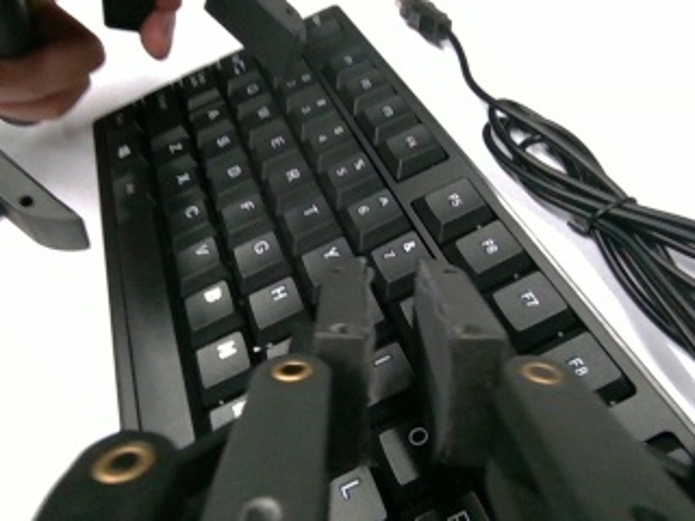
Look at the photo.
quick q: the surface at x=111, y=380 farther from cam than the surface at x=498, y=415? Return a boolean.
true
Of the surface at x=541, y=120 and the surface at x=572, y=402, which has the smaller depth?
the surface at x=572, y=402
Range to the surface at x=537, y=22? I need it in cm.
21.3 cm
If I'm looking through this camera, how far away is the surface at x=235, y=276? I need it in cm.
15.1 cm
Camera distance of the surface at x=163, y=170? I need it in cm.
18.3 cm
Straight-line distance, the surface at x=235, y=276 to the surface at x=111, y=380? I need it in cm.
5.5 cm
